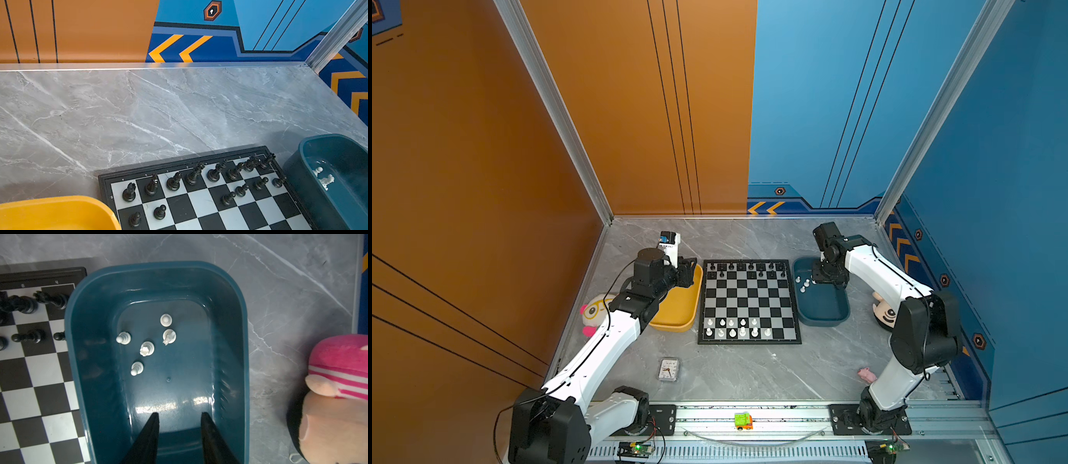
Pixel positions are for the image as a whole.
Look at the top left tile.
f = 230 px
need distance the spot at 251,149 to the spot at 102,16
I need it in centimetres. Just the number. 37.3
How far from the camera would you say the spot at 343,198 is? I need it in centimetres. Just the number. 47.2
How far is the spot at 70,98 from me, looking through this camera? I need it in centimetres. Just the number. 40.1
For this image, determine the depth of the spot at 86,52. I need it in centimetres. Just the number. 48.9
